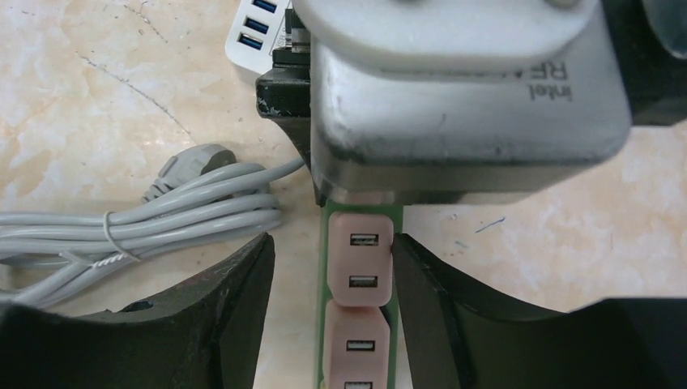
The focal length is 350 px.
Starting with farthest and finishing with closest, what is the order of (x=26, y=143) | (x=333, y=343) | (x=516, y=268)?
(x=516, y=268) → (x=26, y=143) → (x=333, y=343)

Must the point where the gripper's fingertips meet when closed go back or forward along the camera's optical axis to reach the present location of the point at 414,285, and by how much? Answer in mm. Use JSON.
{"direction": "back", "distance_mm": 36}

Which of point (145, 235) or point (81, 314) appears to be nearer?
point (145, 235)

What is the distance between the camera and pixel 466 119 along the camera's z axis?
4.2 cm

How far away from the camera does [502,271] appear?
244mm

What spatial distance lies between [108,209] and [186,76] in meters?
0.09

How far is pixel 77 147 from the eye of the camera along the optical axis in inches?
7.98

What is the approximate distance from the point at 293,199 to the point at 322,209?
0.062ft

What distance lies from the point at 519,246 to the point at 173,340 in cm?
24.1

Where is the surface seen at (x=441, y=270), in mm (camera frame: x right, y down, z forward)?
(29, 22, 105)

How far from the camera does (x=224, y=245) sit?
21.5 centimetres

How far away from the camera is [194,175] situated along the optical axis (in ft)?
0.61

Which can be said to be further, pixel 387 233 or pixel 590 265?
pixel 590 265

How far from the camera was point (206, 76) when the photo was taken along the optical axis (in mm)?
215

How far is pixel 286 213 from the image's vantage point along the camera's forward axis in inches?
8.71

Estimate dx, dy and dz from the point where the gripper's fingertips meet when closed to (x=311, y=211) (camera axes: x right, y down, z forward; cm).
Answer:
(-1.7, -1.1, 7.5)

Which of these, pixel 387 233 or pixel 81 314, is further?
pixel 81 314

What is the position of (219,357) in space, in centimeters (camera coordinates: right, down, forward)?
(-3.1, 3.9, 8.5)

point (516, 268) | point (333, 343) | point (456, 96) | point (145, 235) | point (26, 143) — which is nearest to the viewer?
point (456, 96)

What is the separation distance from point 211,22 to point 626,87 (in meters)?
0.23

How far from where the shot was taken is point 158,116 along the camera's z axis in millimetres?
210

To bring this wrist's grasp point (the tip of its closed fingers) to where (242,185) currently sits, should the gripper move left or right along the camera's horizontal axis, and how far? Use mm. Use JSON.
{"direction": "left", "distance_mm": 49}

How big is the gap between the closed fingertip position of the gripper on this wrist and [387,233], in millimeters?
23

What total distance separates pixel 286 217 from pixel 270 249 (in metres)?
0.07

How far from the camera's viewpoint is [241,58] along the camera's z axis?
0.620 feet

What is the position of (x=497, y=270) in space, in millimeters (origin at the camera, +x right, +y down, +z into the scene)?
(107, 51, 244)
